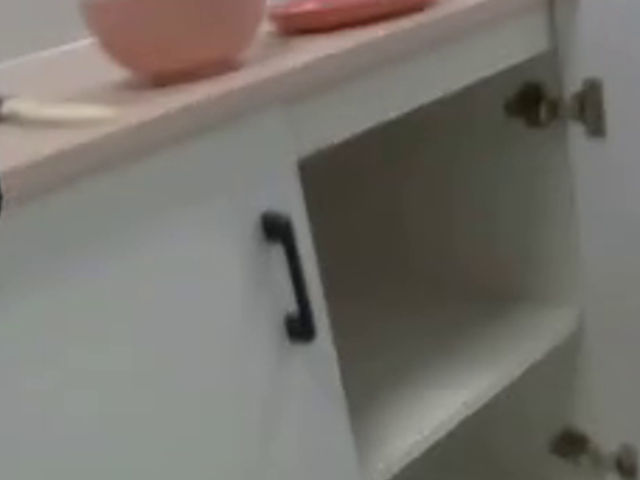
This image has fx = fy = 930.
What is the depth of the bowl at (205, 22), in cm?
71.0
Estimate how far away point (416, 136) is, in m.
1.070
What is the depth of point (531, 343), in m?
0.994
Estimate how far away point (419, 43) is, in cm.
76.7
